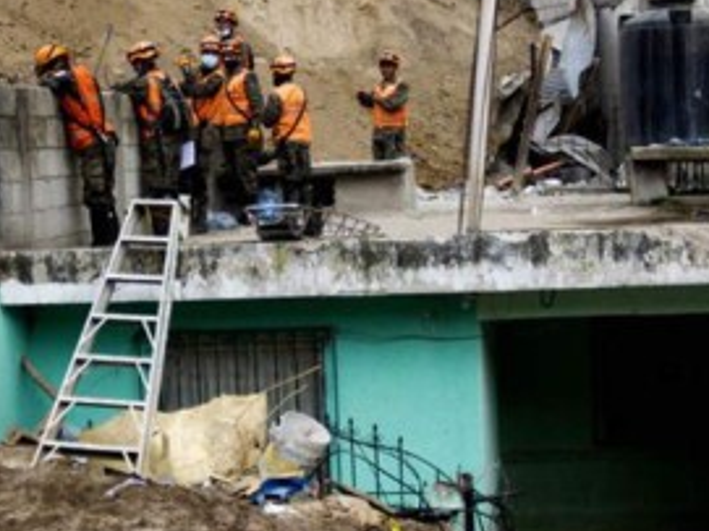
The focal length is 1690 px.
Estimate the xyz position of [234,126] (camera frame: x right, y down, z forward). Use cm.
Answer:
(-99, -114, 1393)

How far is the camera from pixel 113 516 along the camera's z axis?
9.66 meters

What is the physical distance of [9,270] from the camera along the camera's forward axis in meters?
11.6

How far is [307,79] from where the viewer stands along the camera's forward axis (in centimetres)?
2539

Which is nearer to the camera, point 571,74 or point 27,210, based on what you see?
point 27,210

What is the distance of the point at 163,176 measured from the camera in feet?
45.8

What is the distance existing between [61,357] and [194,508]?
8.72 feet

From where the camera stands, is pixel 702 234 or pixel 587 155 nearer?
pixel 702 234

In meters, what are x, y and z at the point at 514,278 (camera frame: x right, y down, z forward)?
(1.08, 0.09, 11.45)

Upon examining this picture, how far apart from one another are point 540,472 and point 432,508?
3.84 meters

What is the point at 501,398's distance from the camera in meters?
15.1

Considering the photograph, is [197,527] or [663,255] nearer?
[197,527]

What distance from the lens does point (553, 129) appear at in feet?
73.3

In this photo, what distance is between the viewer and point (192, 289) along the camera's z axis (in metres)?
11.5

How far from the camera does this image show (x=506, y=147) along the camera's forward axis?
22468mm

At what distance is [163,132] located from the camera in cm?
1397

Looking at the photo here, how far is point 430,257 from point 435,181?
12546mm

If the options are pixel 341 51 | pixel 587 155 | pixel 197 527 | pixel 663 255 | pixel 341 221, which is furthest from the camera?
pixel 341 51

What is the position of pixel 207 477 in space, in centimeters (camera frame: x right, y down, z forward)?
(-93, 134, 1072)

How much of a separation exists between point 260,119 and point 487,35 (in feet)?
8.89

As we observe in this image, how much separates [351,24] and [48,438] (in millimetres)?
17826

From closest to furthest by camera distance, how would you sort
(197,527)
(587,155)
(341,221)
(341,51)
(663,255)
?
(197,527) → (663,255) → (341,221) → (587,155) → (341,51)

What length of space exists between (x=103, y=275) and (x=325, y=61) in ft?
51.1
